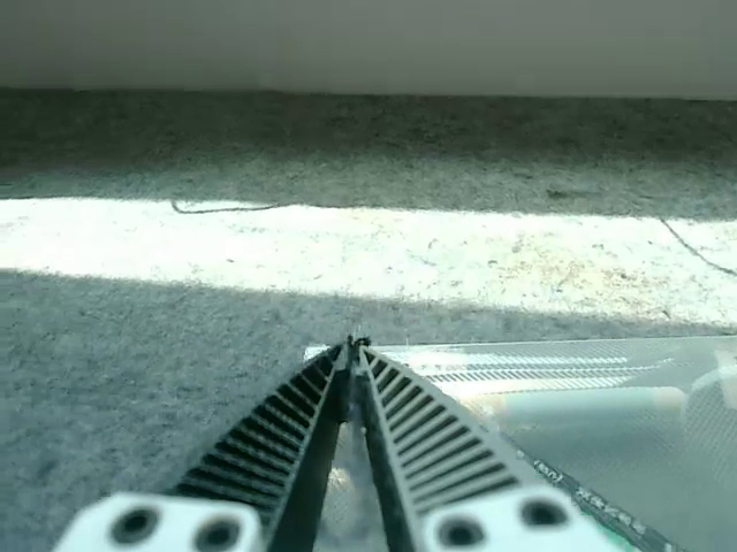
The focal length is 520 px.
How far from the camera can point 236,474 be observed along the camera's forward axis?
9.1 centimetres

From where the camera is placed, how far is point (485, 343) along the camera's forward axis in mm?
262

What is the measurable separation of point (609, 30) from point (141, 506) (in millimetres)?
430

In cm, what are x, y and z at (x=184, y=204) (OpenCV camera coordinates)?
(-13.1, -5.0, 38.0)

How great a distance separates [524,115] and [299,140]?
0.708 ft

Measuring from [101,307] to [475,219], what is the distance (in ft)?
0.808

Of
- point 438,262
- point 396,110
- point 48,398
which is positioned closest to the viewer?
point 48,398

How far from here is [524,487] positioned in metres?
0.083

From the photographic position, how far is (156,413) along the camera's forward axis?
0.804ft

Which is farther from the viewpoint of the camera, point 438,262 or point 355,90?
point 355,90

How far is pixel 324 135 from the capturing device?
46.6 cm

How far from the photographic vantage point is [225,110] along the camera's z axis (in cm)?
50.0

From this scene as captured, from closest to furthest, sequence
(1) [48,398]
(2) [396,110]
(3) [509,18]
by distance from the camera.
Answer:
(1) [48,398]
(3) [509,18]
(2) [396,110]

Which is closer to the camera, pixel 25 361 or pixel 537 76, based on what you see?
pixel 25 361

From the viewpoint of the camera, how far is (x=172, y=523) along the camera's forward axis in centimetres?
7.3

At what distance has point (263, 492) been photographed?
8.8cm

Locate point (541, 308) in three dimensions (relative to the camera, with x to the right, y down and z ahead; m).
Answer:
(0.102, 0.021, 0.301)

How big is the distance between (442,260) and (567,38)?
0.205 m

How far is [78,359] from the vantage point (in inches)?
10.60

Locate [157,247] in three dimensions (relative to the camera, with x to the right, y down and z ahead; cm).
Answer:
(-13.6, -1.7, 34.1)

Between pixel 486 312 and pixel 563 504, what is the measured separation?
22.5 cm

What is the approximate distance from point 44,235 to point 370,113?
29.5cm
